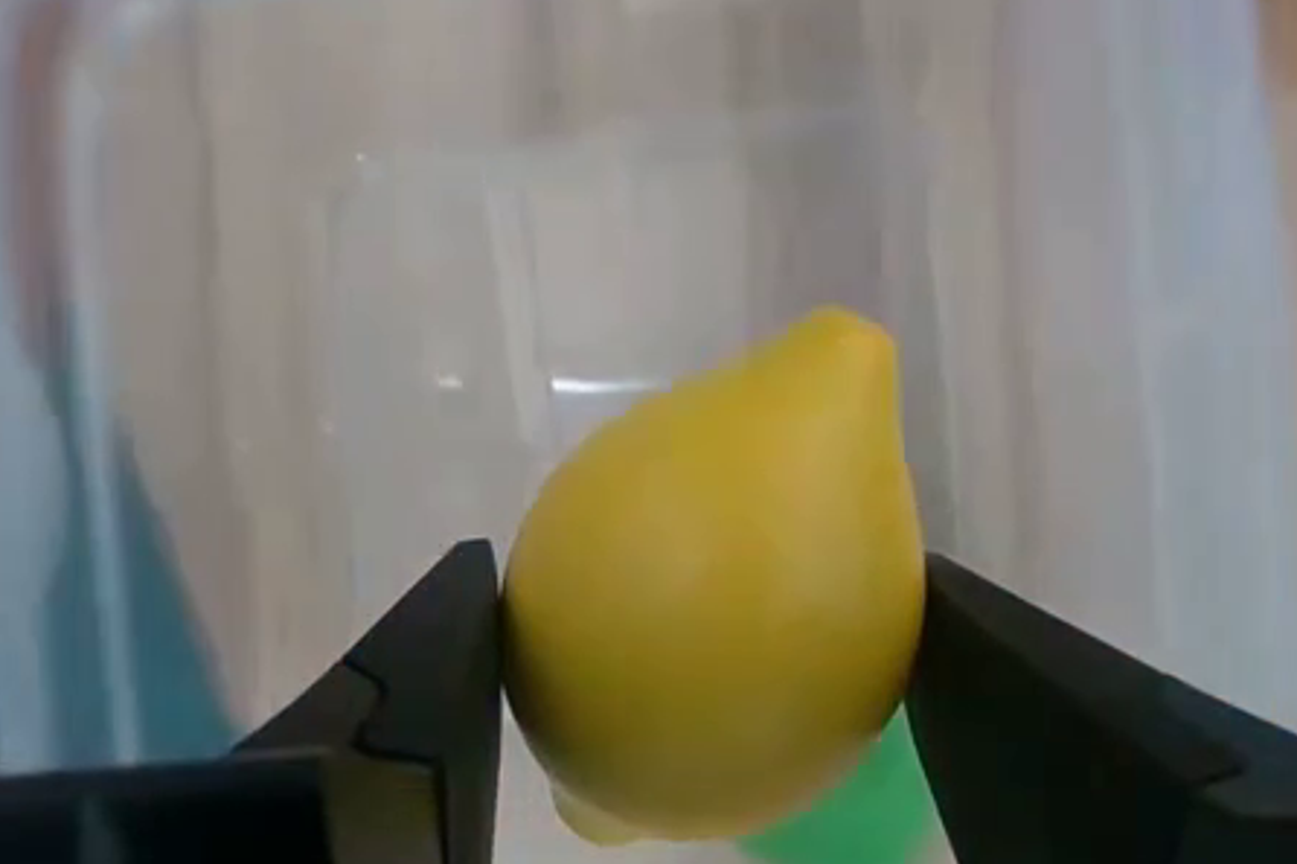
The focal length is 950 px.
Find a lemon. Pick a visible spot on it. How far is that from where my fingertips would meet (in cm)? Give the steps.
Where the fingertips would meet: pixel (710, 599), depth ≈ 10.9 cm
Lemon: pixel (711, 618), depth ≈ 8.6 cm
Ahead = object depth − fingertip depth = 8.6 − 10.9 = -2.3 cm
Right of the fingertips ≈ -0.2 cm
Down from the fingertips ≈ -0.2 cm
Distance = √(ahead² + right² + down²) = √((-2.3)² + (-0.2)² + (-0.2)²) = 2.3 cm
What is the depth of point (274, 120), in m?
0.203
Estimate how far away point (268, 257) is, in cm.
20.3
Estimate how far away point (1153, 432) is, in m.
0.169
